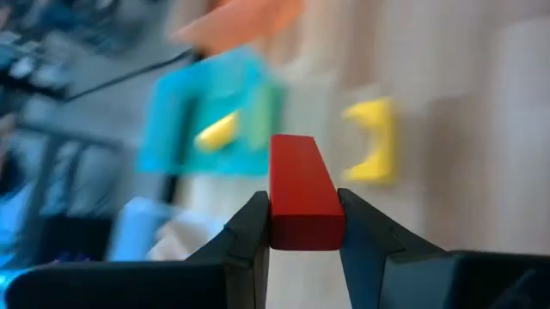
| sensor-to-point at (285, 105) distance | 308mm |
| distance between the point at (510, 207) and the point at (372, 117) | 102mm |
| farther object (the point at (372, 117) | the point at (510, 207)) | the point at (372, 117) |
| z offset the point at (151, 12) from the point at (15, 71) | 424mm |
